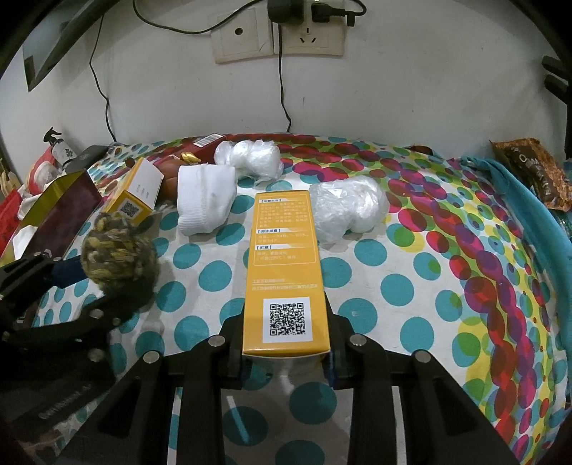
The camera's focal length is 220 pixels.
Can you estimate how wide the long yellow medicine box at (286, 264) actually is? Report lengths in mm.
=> approximately 30 mm
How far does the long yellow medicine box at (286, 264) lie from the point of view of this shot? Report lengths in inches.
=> approximately 3.6 in
